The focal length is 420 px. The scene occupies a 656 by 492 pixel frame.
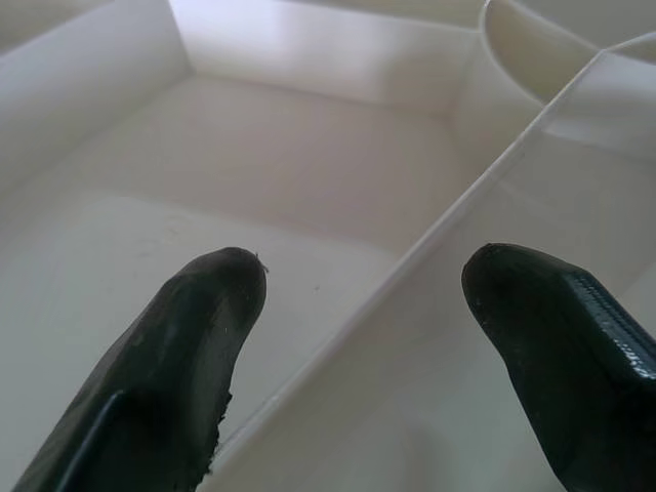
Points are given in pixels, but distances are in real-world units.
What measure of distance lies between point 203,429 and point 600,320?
6.5 cm

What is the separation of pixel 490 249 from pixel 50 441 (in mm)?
89

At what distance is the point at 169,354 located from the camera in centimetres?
5.9

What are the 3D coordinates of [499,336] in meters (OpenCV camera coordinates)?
(0.036, 0.020, 0.090)

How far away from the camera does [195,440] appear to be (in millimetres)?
64

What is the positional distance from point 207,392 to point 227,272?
24 millimetres

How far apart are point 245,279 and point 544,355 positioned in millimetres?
59

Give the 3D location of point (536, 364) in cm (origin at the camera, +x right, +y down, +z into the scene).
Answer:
(3.7, 2.1, 7.4)

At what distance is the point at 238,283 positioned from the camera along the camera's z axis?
0.084 metres

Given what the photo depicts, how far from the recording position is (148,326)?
0.063 metres

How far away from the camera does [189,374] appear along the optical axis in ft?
0.197

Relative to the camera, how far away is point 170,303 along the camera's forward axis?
67mm

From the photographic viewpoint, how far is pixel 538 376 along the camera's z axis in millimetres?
74

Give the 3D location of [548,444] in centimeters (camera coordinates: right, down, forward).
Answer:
(3.8, 3.5, 7.2)

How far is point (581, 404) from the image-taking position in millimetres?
63

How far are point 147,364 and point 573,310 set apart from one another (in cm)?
6.5

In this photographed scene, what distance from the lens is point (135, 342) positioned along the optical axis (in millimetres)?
61

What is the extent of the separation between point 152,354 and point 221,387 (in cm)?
2.1
